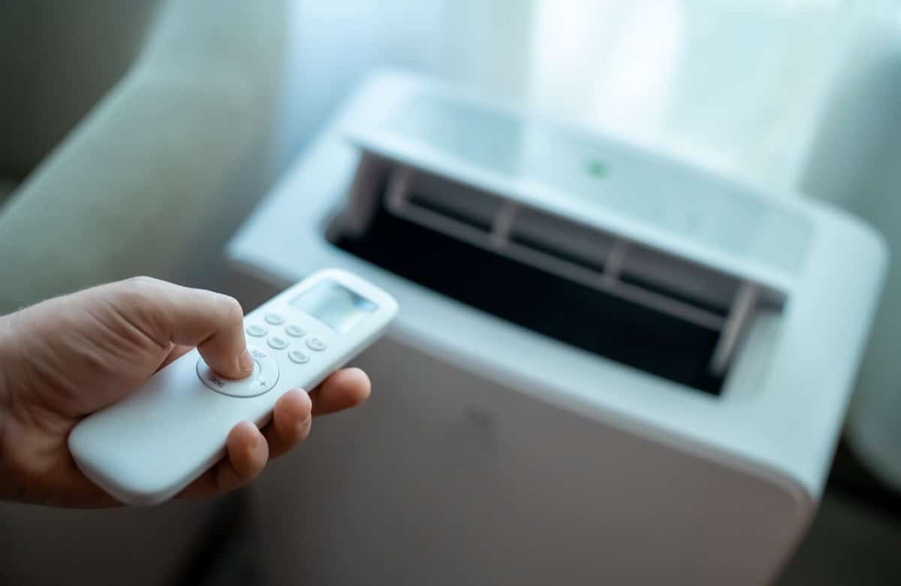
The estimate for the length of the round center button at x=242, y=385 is 3.0 cm.
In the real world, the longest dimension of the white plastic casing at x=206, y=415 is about 13.0 cm.
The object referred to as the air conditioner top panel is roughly 25.4 cm long.
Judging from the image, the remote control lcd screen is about 3.5 cm long.
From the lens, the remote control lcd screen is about 50.7 cm away.
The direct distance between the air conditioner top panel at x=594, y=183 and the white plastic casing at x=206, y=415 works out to 27.9 cm.
